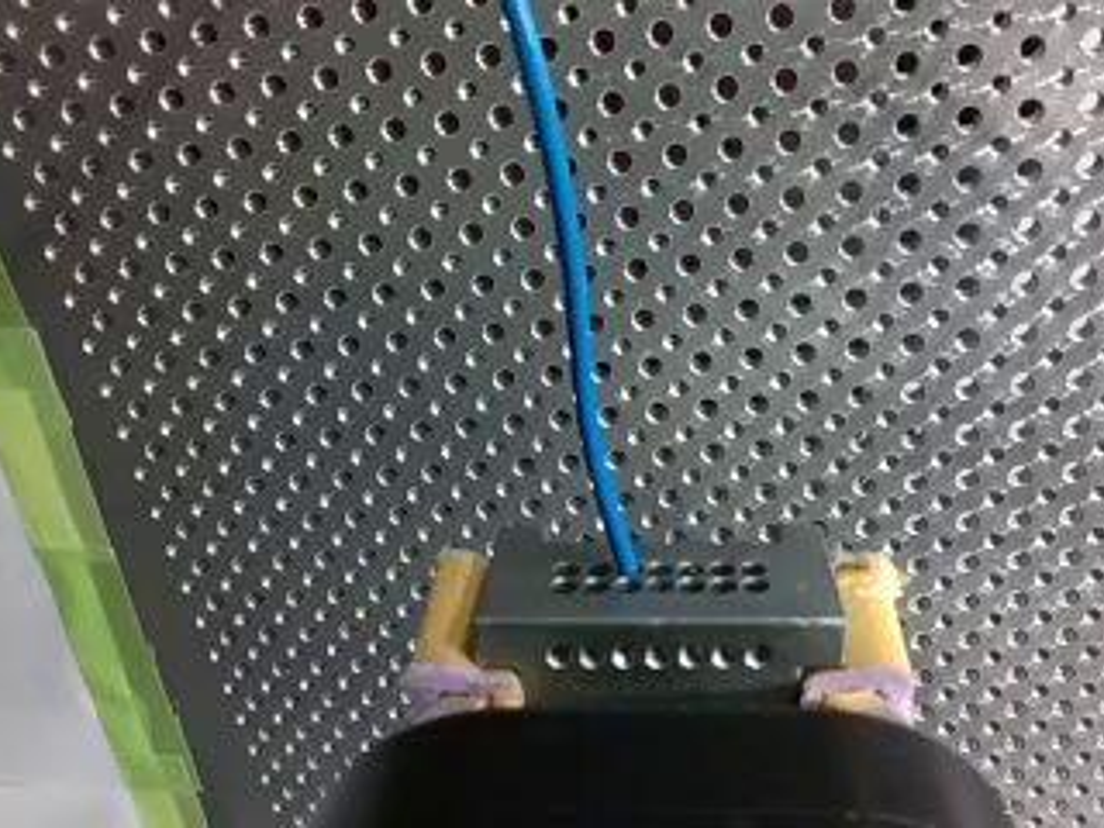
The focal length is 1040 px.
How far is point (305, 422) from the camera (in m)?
0.44
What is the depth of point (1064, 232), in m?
0.37
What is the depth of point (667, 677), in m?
0.11
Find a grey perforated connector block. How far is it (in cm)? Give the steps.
Location: (708, 629)
Edges: (477, 617), (843, 617)
Span in pixels = 843 - 477 = 366 px
Physical span ≈ 3.9 cm
Distance = focal length * physical span / span in pixels = 1040 * 3.9 / 366 = 11.1 cm
